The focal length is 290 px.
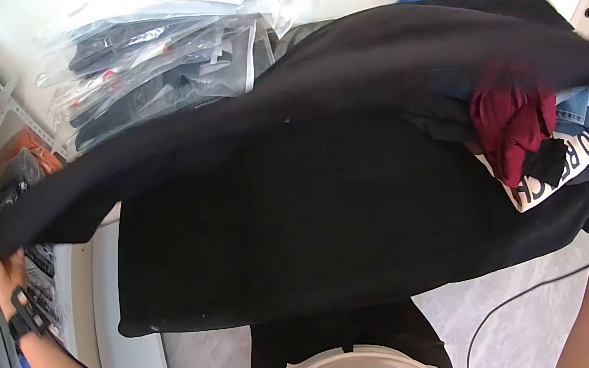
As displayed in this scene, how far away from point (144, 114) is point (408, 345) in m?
0.634

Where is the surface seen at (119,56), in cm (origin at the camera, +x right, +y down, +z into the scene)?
(-27.6, -19.4, 34.1)

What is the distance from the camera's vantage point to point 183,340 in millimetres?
1038

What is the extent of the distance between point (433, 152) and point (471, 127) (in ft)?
0.330

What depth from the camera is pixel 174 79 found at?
14.91 inches

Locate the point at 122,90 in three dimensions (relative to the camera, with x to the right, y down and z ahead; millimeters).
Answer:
(-273, -146, 366)

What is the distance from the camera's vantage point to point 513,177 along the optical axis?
0.362 m

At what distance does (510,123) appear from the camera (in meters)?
0.367

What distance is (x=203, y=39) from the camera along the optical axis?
1.176ft

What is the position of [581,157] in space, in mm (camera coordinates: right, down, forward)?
(553, -65, 339)

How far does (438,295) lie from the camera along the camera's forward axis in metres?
0.990

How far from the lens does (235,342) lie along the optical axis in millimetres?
1034

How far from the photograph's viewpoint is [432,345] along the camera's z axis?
1.590 ft

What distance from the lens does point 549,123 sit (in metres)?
0.326
